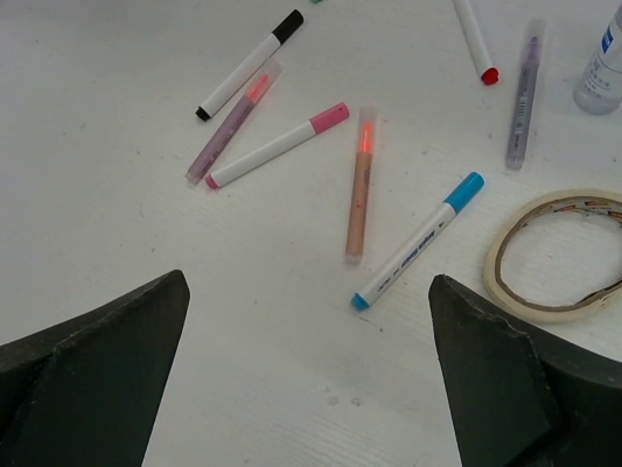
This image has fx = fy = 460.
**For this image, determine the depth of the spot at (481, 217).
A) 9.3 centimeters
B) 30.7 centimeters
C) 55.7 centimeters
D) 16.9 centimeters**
B

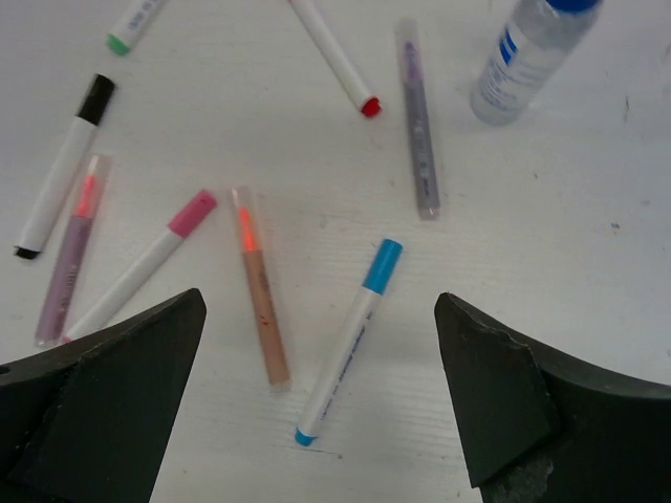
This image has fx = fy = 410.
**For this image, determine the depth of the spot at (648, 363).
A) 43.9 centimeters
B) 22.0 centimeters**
B

